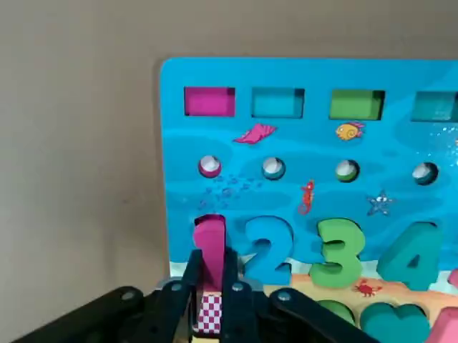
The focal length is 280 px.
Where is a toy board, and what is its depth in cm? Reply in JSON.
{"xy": [312, 166], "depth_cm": 14.0}
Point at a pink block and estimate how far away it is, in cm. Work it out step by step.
Location: (209, 101)
Edges: (184, 101), (234, 101)
Apparent size = 234 - 184 = 50 px
Physical size ≈ 2.4 cm
Distance = focal length × physical size / apparent size = 280 × 2.4 / 50 = 13.4 cm
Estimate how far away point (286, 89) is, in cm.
13.3
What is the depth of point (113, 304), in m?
0.098
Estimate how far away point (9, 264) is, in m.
0.175
